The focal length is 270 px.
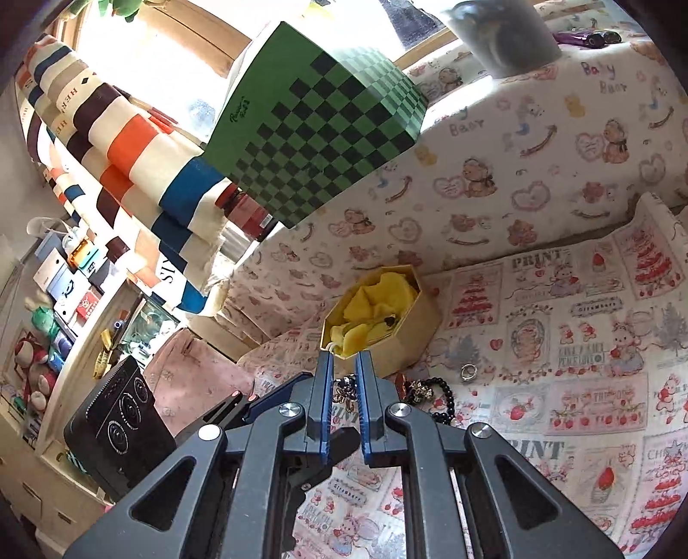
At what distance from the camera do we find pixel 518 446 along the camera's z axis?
0.114 metres

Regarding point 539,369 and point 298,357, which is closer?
point 539,369

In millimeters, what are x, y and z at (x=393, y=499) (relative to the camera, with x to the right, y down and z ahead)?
(36, 153, 146)

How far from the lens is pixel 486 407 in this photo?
0.151 metres

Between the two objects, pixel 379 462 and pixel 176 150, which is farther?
pixel 176 150

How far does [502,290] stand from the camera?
20.6 cm

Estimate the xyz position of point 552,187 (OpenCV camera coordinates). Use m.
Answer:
(0.168, -0.083, 0.152)

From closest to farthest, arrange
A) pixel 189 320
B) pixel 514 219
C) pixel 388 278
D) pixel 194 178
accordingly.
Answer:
pixel 514 219
pixel 388 278
pixel 194 178
pixel 189 320

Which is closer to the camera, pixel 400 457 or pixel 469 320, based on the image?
pixel 400 457

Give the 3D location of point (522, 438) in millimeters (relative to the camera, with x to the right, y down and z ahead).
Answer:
(110, 92, 116)

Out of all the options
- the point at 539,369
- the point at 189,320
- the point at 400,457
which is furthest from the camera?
the point at 189,320

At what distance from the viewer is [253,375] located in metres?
0.456

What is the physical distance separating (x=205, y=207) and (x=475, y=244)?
38.7 cm

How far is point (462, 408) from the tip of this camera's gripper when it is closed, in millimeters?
105

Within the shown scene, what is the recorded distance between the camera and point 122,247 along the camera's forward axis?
537 mm

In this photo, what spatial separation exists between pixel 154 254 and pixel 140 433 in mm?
481

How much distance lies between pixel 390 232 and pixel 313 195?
3.56 inches

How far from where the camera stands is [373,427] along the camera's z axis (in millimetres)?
75

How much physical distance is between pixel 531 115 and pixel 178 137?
0.457m

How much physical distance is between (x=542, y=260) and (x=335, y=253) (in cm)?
23.9

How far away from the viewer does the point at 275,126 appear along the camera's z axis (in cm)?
17.8

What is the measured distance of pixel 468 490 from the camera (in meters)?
0.054

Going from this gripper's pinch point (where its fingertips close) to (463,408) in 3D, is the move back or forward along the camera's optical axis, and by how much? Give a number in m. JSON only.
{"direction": "forward", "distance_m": 0.036}

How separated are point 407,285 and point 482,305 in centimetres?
7.6

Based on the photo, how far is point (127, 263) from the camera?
0.556 m

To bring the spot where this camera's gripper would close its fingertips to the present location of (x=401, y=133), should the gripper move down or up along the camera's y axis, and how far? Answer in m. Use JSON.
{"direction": "up", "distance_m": 0.145}

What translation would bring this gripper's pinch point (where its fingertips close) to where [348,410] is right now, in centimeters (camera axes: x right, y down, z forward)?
(0.3, 8.1, 10.9)
